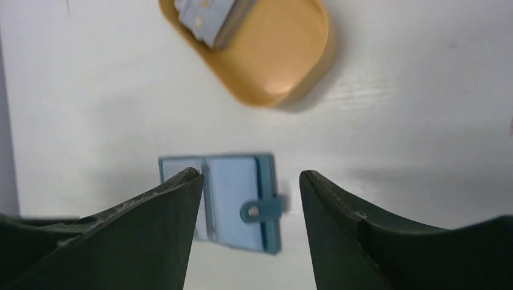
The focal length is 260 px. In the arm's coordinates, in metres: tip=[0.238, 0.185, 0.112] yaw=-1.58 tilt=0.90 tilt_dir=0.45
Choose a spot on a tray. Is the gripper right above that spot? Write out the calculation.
Tray: at (276, 57)
Going straight down, the gripper lands at: (307, 154)
Gap right in the image ≈ -0.033 m
Gap up in the image ≈ 0.092 m
Image right, in the arm's axes = (cos(yaw), sin(yaw)) = (cos(-1.58), sin(-1.58)) = (-0.009, -1.000)
Image up, in the arm's axes = (-sin(yaw), cos(yaw)) = (1.000, -0.009)
Move = gap right · image right + gap up · image up = -0.033 · (-0.009, -1.000) + 0.092 · (1.000, -0.009) = (0.092, 0.032) m
New position = tip + move = (0.238, 0.185) + (0.092, 0.032) = (0.330, 0.217) m
Distance to move = √(0.092² + 0.032²) = 0.097 m
Lined up (within 0.02 m)? 0.097 ≥ 0.02, so no
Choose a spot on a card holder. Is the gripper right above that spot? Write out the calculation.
Card holder: at (238, 180)
Going straight down, the gripper lands at: (307, 154)
Gap right in the image ≈ -0.069 m
Gap up in the image ≈ -0.031 m
Image right, in the arm's axes = (cos(yaw), sin(yaw)) = (cos(-1.58), sin(-1.58)) = (-0.009, -1.000)
Image up, in the arm's axes = (-sin(yaw), cos(yaw)) = (1.000, -0.009)
Move = gap right · image right + gap up · image up = -0.069 · (-0.009, -1.000) + (-0.031) · (1.000, -0.009) = (-0.030, 0.069) m
New position = tip + move = (0.238, 0.185) + (-0.030, 0.069) = (0.208, 0.254) m
Distance to move = √((-0.030)² + 0.069²) = 0.075 m
Lined up (within 0.02 m)? 0.075 ≥ 0.02, so no
